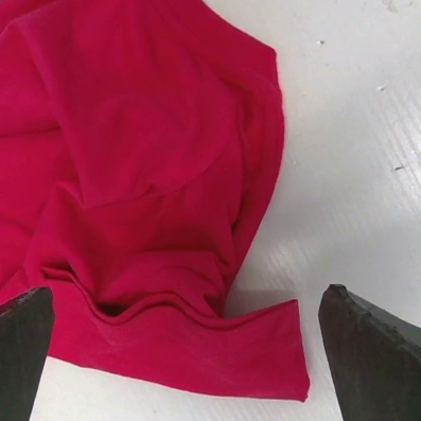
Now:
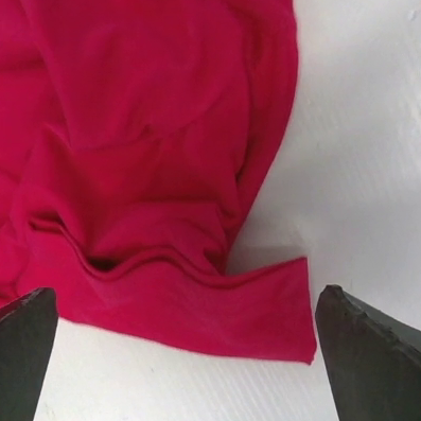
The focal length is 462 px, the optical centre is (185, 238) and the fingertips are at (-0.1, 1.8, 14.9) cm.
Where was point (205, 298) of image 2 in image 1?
[205, 339]
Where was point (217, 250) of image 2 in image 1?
[216, 295]
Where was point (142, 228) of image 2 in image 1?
[147, 275]
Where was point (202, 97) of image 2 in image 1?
[200, 158]
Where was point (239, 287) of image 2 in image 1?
[237, 328]
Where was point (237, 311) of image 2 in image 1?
[235, 351]
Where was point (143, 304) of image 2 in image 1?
[148, 347]
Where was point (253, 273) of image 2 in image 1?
[249, 315]
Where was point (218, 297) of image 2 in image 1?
[218, 338]
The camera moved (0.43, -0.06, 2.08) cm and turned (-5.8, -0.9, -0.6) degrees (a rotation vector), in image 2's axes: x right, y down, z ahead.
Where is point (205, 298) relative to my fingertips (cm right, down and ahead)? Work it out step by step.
In image 1: (205, 339)
Lens distortion: small
Corrected for the turn = (205, 339) rotated by (5.8, 0.9, 0.6) degrees = (211, 291)
Shift in y = 291 - 298 = -7 px, too small to triangulate
Depth ~ 20.2 cm
Right of the camera = (x - centre x) * depth / focal length = (205 - 185) * 20.2 / 462 = 0.9 cm
Down from the camera = (y - centre y) * depth / focal length = (298 - 238) * 20.2 / 462 = 2.6 cm
Offset = (right, down, depth) - fingertips = (0.9, 2.6, 20.2) - (-0.1, 1.8, 14.9) = (1.0, 0.8, 5.3) cm
If I closed now, would that point be between the fingertips? no
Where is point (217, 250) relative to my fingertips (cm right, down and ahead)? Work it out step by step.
In image 1: (216, 295)
Lens distortion: small
Corrected for the turn = (216, 295) rotated by (5.8, 0.9, 0.6) degrees = (223, 248)
Shift in x = 223 - 217 = 6 px, too small to triangulate
Depth ~ 20.5 cm
Right of the camera = (x - centre x) * depth / focal length = (217 - 185) * 20.5 / 462 = 1.4 cm
Down from the camera = (y - centre y) * depth / focal length = (250 - 238) * 20.5 / 462 = 0.5 cm
Offset = (right, down, depth) - fingertips = (1.4, 0.5, 20.5) - (-0.1, 1.8, 14.9) = (1.5, -1.3, 5.6) cm
If I closed now, would that point be between the fingertips? no
